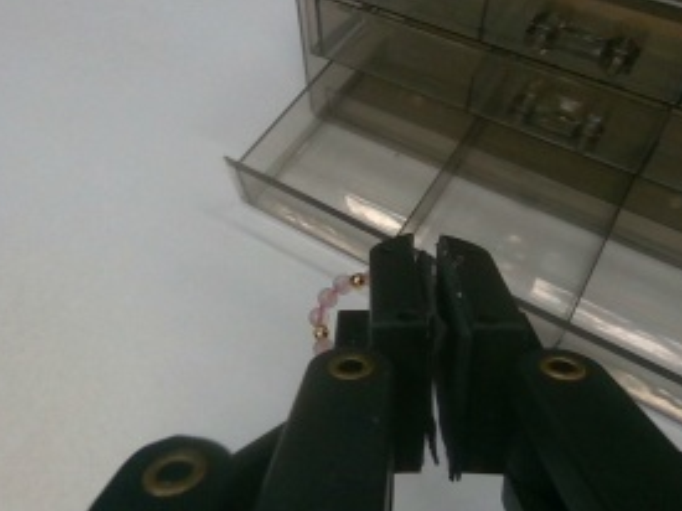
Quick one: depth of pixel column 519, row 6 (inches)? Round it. It's roughly 7 inches from the lens.
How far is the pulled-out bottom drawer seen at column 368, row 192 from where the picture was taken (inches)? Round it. It's 10 inches away.
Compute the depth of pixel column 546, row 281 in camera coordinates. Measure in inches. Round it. 9 inches.
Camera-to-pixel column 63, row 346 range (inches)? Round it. I'd estimate 9 inches.
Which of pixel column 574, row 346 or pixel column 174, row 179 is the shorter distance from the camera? Closer: pixel column 574, row 346
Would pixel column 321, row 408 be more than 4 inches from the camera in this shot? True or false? False
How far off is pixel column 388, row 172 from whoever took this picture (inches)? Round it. Pixel column 388, row 172 sits about 10 inches away.
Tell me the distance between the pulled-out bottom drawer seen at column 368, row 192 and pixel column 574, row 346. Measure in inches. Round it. Looks like 4 inches.
